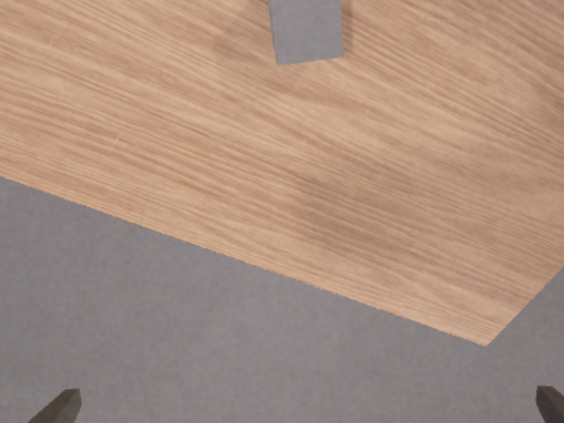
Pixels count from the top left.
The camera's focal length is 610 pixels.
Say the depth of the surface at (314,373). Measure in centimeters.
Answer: 174
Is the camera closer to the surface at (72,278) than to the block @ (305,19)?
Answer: no
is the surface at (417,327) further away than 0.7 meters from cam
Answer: yes
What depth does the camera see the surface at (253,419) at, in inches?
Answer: 72
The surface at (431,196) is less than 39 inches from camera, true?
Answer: yes
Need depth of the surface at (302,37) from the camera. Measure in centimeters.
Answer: 29
